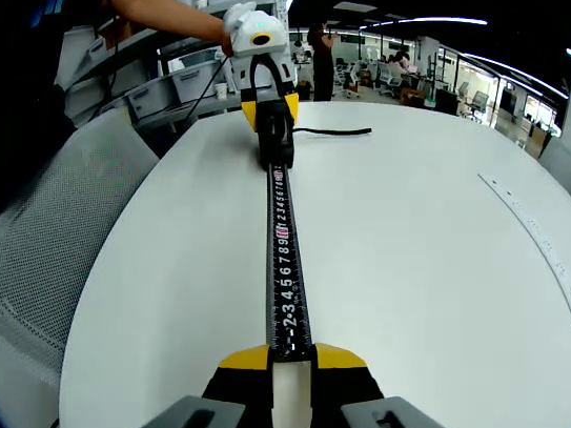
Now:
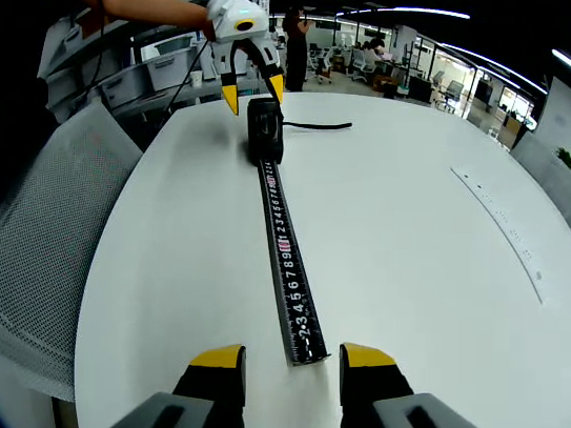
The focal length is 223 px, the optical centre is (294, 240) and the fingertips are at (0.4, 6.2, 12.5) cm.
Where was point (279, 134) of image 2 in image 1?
[288, 136]
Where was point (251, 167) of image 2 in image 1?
[261, 172]
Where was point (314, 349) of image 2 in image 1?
[298, 342]
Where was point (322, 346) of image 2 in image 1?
[307, 339]
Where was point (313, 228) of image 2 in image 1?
[321, 228]
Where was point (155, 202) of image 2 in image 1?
[165, 206]
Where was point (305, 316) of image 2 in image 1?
[293, 304]
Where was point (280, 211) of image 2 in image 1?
[283, 201]
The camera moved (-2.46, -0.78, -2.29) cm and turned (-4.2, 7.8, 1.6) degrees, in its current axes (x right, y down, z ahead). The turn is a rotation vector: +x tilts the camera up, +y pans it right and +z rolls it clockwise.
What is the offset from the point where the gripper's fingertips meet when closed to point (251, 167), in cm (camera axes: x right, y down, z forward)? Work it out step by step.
Match in image 1: (261, 172)
Lens distortion: small
Corrected for the turn = (261, 172) rotated by (4.2, -7.8, -1.6) degrees = (226, 153)
Disparity in x = 226 - 251 = -25 px
Pixels from centre = 226 - 294 = -68 px
Depth = (focal length * move right - pixels from centre * move ahead) / disparity = (223 * (-2.46) - (-68) * (-2.29)) / (-25) = (-548.58 - 155.72) / (-25) = -704.3 / (-25) = 28.2 cm
Right of the camera ~ -5.7 cm
Down from the camera ~ -9.8 cm
From the fingertips = (right, down, depth) - fingertips = (-5.7, -9.8, 28.2) - (0.4, 6.2, 12.5) = (-6.1, -16.0, 15.7) cm
Between the fingers? no
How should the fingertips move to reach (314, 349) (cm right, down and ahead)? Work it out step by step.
Match in image 1: (298, 342)
Lens distortion: small
Corrected for the turn = (298, 342) rotated by (4.2, -7.8, -1.6) degrees = (270, 324)
Disparity in x = 270 - 314 = -44 px
Pixels from centre = 270 - 294 = -24 px
Depth = (focal length * move right - pixels from centre * move ahead) / disparity = (223 * (-2.46) - (-24) * (-2.29)) / (-44) = (-548.58 - 54.96) / (-44) = -603.54 / (-44) = 13.7 cm
Right of the camera ~ 1.3 cm
Down from the camera ~ 7.3 cm
From the fingertips = (right, down, depth) - fingertips = (1.3, 7.3, 13.7) - (0.4, 6.2, 12.5) = (0.9, 1.1, 1.2) cm
Between the fingers? maybe
